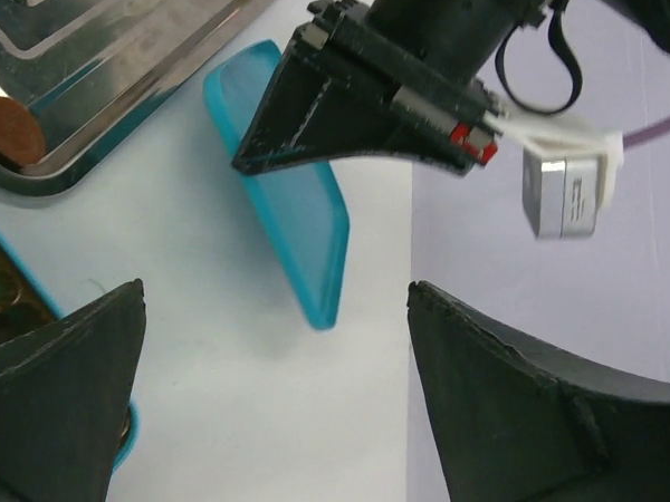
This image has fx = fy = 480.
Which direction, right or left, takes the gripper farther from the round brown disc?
right
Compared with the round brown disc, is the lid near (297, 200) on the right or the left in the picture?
right
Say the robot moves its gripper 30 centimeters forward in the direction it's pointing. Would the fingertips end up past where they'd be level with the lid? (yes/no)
yes
